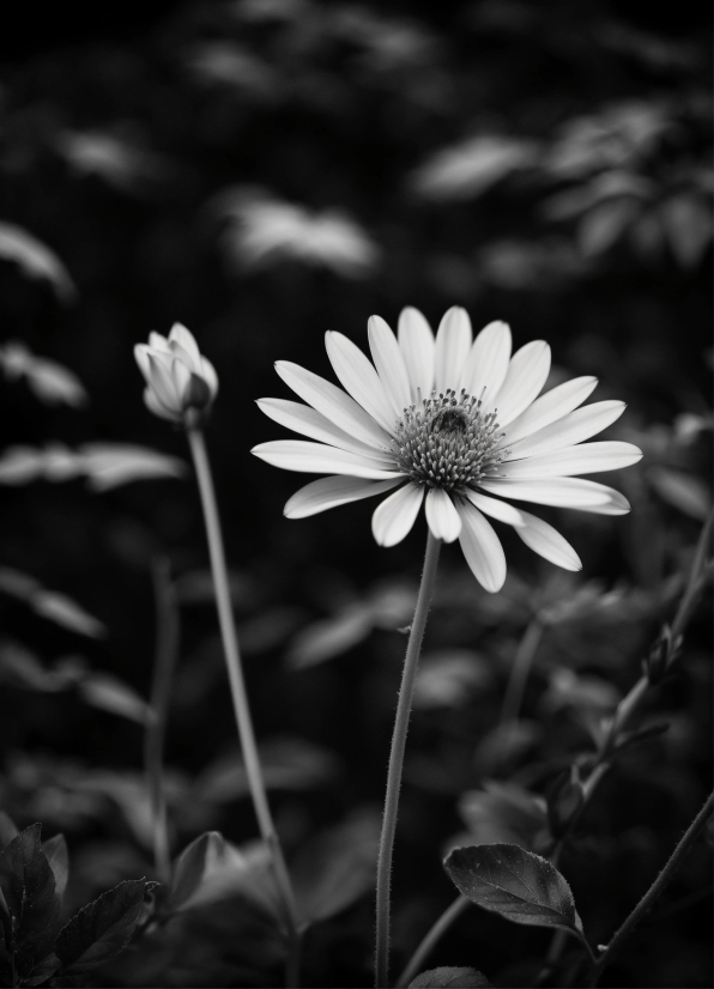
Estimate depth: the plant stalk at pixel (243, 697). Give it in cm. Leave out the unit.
19.3
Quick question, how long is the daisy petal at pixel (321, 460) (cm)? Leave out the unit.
2.2
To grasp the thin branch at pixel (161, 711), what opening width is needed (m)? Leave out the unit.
0.004
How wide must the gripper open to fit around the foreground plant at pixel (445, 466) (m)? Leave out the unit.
0.061
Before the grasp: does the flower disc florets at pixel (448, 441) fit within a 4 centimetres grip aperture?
yes
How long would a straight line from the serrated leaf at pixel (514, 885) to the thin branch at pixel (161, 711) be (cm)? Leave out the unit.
9.1
